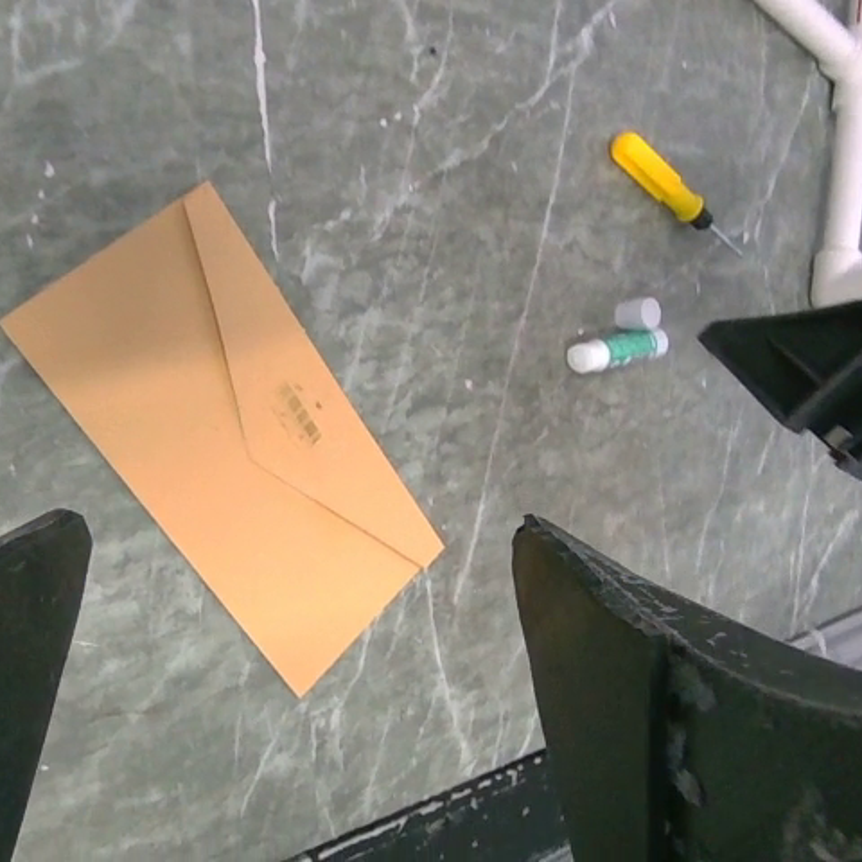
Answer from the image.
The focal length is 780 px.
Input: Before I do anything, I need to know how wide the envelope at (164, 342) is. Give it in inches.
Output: 4.3
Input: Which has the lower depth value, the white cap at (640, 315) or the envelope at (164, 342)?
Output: envelope
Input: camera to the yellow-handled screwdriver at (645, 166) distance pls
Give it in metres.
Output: 0.491
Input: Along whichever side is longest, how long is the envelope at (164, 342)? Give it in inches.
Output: 8.6
